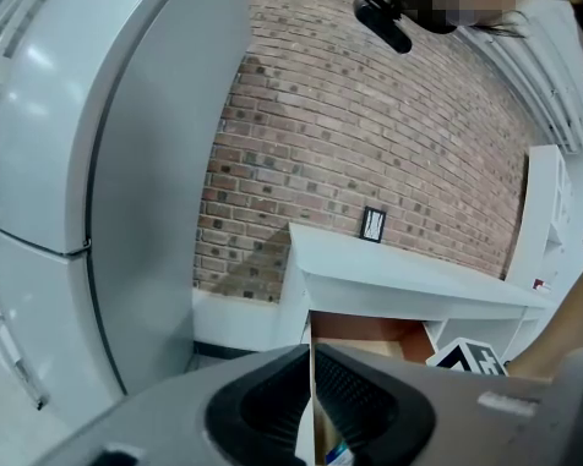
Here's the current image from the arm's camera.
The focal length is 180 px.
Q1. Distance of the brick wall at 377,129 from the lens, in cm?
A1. 76.7 centimetres

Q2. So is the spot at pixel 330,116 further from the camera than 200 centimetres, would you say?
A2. Nope

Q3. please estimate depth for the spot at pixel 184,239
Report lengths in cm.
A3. 62.1 centimetres

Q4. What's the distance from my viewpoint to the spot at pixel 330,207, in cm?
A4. 80.4 centimetres

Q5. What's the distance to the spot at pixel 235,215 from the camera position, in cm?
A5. 78.2 centimetres

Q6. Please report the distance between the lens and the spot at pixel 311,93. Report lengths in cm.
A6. 72.8 centimetres

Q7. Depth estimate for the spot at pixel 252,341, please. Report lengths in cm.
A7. 86.0 centimetres

